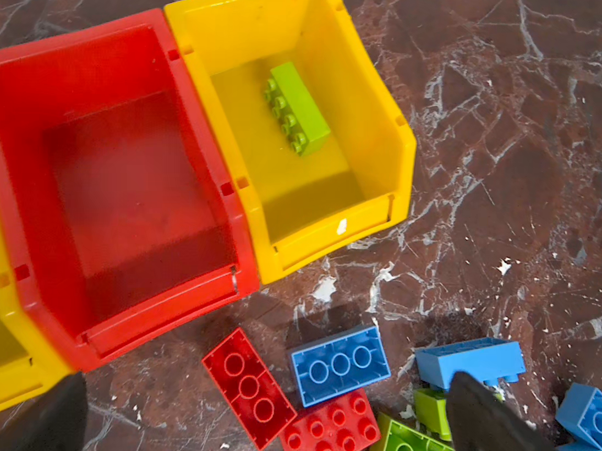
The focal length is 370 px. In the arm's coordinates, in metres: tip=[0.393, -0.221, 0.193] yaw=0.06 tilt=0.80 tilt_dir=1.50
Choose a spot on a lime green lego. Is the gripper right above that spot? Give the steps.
Lime green lego: at (306, 130)
Where the gripper would land: (228, 351)
Error right in the image ≈ 0.054 m
Error up in the image ≈ 0.146 m
Image right, in the arm's axes = (cos(yaw), sin(yaw)) = (cos(0.06), sin(0.06)) = (0.998, 0.060)
Image up, in the arm's axes = (-sin(yaw), cos(yaw)) = (-0.060, 0.998)
Move = error right × image right + error up × image up = 0.054 × (0.998, 0.060) + 0.146 × (-0.060, 0.998) = (0.045, 0.149) m
New position = tip + move = (0.393, -0.221) + (0.045, 0.149) = (0.438, -0.072) m
Distance to move = √(0.045² + 0.149²) = 0.156 m
Lined up (within 0.02 m)? 0.156 ≥ 0.02, so no
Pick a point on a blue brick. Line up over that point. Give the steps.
Blue brick: at (339, 363)
Where the gripper would land: (228, 351)
Error right in the image ≈ 0.077 m
Error up in the image ≈ -0.009 m
Image right, in the arm's axes = (cos(yaw), sin(yaw)) = (cos(0.06), sin(0.06)) = (0.998, 0.060)
Image up, in the arm's axes = (-sin(yaw), cos(yaw)) = (-0.060, 0.998)
Move = error right × image right + error up × image up = 0.077 × (0.998, 0.060) + (-0.009) × (-0.060, 0.998) = (0.077, -0.004) m
New position = tip + move = (0.393, -0.221) + (0.077, -0.004) = (0.470, -0.225) m
Distance to move = √(0.077² + (-0.004)²) = 0.077 m
Lined up already (within 0.02 m)? 0.077 ≥ 0.02, so no
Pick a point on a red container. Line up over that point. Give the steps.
Red container: at (122, 219)
Where the gripper would land: (228, 351)
Error right in the image ≈ -0.080 m
Error up in the image ≈ 0.085 m
Image right, in the arm's axes = (cos(yaw), sin(yaw)) = (cos(0.06), sin(0.06)) = (0.998, 0.060)
Image up, in the arm's axes = (-sin(yaw), cos(yaw)) = (-0.060, 0.998)
Move = error right × image right + error up × image up = -0.080 × (0.998, 0.060) + 0.085 × (-0.060, 0.998) = (-0.085, 0.080) m
New position = tip + move = (0.393, -0.221) + (-0.085, 0.080) = (0.308, -0.141) m
Distance to move = √((-0.085)² + 0.080²) = 0.117 m
Lined up already (within 0.02 m)? 0.117 ≥ 0.02, so no
